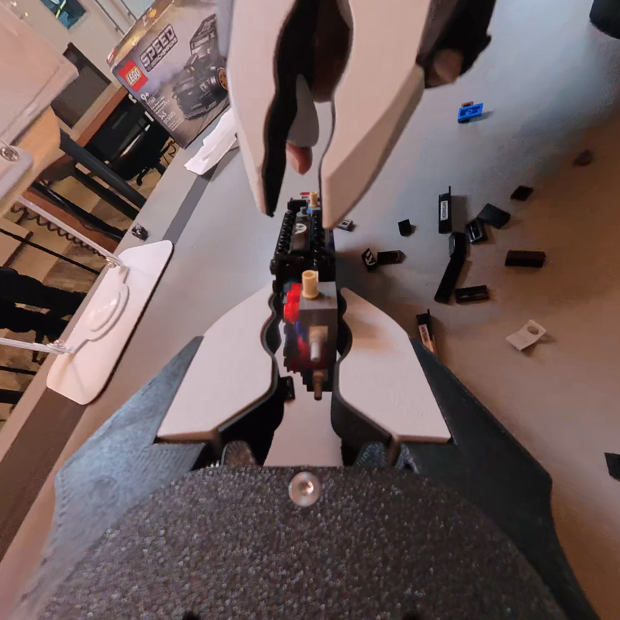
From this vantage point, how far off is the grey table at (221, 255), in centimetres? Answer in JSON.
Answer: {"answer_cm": 29.4}
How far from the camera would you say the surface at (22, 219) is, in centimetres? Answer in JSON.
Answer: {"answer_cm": 363.3}
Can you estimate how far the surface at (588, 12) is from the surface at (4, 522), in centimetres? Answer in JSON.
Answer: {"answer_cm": 69.7}
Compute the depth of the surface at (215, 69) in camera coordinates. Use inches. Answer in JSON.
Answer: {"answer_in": 18.2}
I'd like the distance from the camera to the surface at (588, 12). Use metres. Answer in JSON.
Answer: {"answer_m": 0.194}
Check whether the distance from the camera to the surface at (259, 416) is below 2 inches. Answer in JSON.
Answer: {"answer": false}
